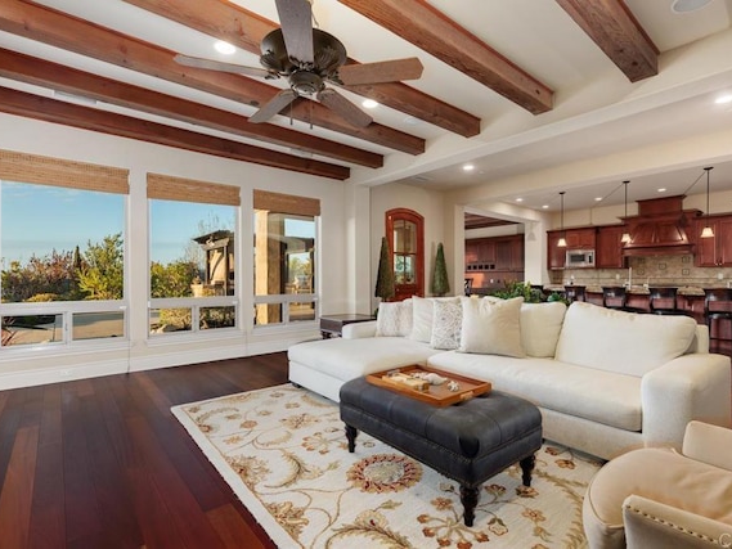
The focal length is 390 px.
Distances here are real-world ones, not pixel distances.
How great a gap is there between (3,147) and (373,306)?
5136 millimetres

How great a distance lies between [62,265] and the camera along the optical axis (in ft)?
15.0

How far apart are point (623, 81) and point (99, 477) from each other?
192 inches

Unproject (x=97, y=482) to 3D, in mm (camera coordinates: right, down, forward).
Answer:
(-1578, 1224, 2300)

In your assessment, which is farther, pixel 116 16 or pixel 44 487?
pixel 116 16

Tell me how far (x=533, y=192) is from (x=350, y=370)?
494 cm

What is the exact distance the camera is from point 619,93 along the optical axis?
10.8ft

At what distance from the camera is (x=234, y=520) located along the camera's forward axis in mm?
1963

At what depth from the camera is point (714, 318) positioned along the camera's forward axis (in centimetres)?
582

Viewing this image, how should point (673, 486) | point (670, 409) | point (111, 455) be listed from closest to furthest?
point (673, 486) < point (670, 409) < point (111, 455)

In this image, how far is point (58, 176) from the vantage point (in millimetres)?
4383

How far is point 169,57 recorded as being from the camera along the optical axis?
10.3 ft

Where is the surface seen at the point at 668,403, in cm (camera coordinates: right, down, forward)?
(168, 71, 210)

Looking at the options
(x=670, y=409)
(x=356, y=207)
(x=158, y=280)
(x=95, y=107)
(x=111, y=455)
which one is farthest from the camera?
(x=356, y=207)

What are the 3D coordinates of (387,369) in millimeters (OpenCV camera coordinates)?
(186, 800, 3235)

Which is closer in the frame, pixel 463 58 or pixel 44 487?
pixel 44 487

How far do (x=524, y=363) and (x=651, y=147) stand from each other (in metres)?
3.91

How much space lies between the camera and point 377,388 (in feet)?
8.24

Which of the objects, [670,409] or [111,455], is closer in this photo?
[670,409]

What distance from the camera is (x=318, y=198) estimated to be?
21.1 ft

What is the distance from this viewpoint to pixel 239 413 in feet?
11.1

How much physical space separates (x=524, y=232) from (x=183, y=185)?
908cm

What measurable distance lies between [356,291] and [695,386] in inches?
192
